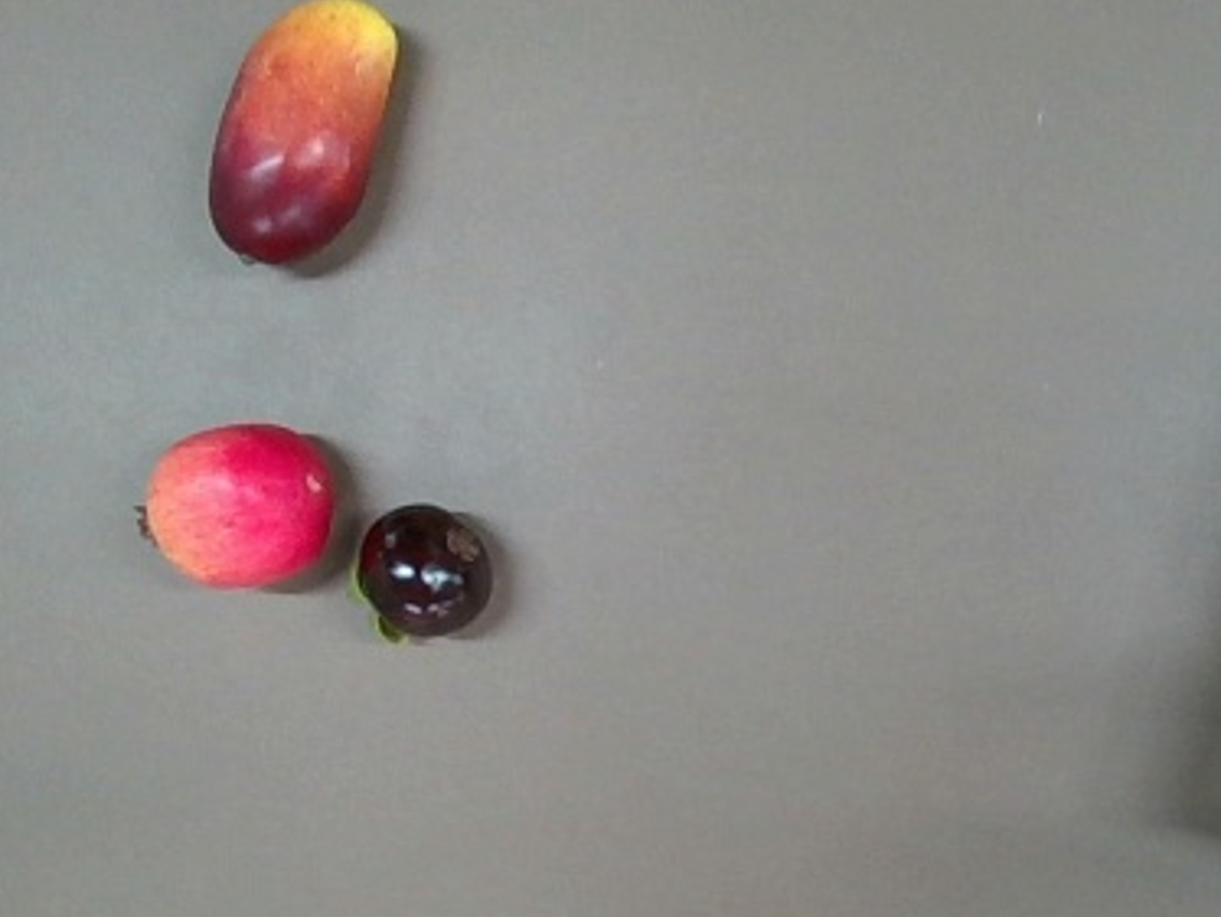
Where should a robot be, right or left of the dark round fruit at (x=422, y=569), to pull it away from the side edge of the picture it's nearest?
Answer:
right
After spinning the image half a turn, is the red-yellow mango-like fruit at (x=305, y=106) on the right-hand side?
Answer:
yes
